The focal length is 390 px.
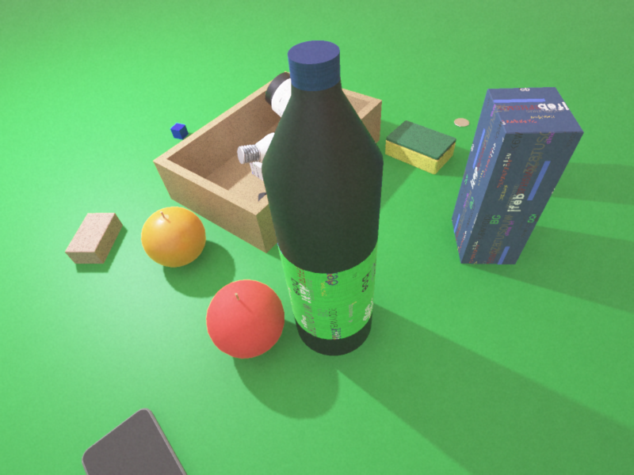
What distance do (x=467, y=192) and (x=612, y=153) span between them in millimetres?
330

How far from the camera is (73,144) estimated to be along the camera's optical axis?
73.7cm

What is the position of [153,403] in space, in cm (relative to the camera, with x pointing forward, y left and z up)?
(41.0, 17.1, -17.3)

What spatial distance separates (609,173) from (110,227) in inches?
28.88

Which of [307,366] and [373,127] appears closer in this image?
[307,366]

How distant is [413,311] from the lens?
0.459 meters

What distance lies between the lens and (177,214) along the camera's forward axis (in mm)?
491

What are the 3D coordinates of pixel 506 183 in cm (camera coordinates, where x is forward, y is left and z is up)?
(39.4, -19.0, 5.4)

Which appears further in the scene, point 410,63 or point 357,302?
point 410,63

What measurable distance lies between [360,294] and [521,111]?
0.755 feet

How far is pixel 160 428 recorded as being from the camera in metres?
0.386

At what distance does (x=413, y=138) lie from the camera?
620mm

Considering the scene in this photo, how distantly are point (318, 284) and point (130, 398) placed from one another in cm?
25.4

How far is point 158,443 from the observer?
376 mm

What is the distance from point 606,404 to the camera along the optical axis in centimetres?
37.8

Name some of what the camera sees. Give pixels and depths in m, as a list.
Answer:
- box (94,238): 0.534 m
- cube (179,131): 0.707 m
- sponge (420,146): 0.604 m

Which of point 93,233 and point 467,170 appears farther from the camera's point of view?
point 93,233

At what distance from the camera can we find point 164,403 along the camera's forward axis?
1.342 feet
